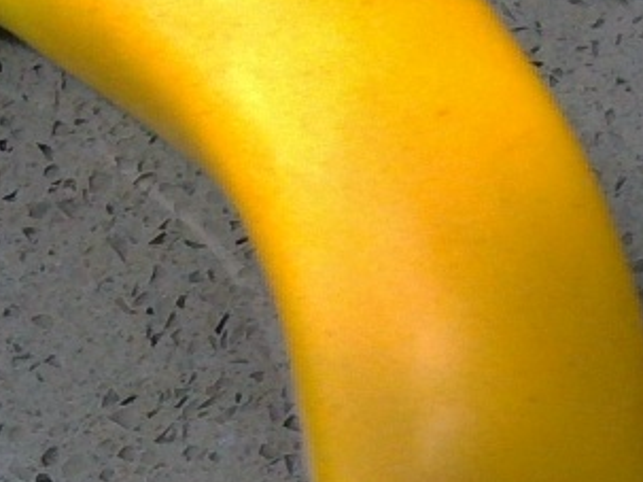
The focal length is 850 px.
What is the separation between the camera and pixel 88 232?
0.121 meters

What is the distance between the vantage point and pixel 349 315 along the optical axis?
0.071 meters

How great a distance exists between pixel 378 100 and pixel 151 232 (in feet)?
0.189

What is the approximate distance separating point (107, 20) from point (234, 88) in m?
0.018

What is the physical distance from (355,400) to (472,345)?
0.011 meters

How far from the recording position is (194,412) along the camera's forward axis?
0.112 metres

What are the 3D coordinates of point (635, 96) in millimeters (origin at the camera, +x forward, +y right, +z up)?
(130, 48, 22)

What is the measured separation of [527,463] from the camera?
6.5cm

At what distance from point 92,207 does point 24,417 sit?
0.030 metres

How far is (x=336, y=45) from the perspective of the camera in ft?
0.244

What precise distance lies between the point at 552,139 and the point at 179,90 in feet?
0.116

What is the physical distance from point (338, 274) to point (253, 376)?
0.046 meters

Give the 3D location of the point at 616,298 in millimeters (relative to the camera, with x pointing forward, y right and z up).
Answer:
(72, 26, -5)

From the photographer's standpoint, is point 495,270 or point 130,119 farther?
point 130,119

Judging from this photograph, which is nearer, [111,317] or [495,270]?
[495,270]

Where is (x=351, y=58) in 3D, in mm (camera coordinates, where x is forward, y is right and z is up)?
(74, 3, 15)

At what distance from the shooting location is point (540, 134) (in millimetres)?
74

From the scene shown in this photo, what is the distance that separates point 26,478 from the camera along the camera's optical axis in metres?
0.109

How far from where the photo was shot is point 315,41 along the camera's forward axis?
0.075 metres

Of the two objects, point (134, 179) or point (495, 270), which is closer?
point (495, 270)

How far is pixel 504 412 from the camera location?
0.066 meters
